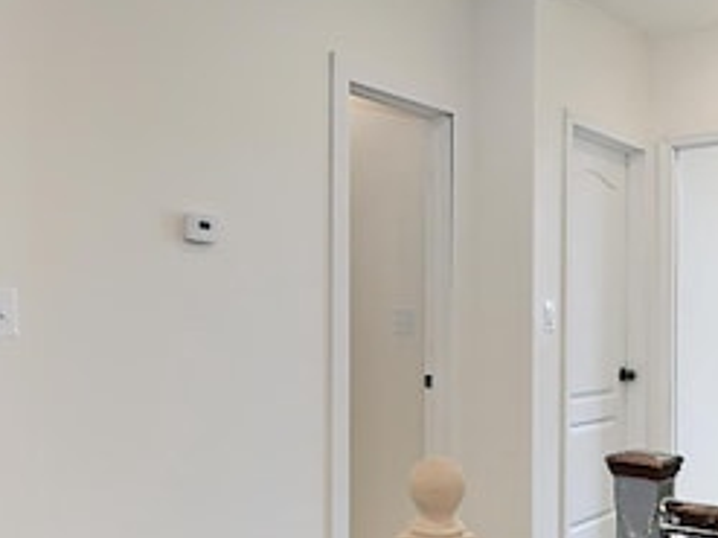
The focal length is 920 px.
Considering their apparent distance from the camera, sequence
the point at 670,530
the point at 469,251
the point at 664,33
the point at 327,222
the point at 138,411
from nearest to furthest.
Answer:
the point at 670,530 < the point at 138,411 < the point at 327,222 < the point at 469,251 < the point at 664,33

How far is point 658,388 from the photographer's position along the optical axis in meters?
4.48

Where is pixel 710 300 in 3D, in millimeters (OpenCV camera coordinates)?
(1946, 184, 5079)

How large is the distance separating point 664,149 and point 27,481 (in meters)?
3.38

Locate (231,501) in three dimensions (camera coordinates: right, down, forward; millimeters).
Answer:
(-392, 717, 2796)

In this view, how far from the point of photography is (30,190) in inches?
91.1

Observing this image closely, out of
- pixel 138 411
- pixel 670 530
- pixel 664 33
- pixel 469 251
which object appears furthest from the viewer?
pixel 664 33

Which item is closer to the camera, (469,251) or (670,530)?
(670,530)

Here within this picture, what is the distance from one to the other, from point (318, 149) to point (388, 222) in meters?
0.95

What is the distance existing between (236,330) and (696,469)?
3149 mm

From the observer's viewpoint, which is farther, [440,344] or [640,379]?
[640,379]

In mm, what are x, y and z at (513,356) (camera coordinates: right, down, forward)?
(600, 344, 3569)

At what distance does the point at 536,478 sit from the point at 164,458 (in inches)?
61.4

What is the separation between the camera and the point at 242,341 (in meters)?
2.86

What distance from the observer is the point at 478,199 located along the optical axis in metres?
3.75

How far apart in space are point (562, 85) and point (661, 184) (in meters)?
0.95

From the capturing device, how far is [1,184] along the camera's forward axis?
225 centimetres

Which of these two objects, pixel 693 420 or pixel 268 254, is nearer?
pixel 268 254

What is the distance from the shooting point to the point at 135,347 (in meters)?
2.55

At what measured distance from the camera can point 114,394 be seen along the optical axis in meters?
2.49

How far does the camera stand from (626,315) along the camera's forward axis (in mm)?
4511

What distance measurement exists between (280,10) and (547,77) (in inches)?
48.4

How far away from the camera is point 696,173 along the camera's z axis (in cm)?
489
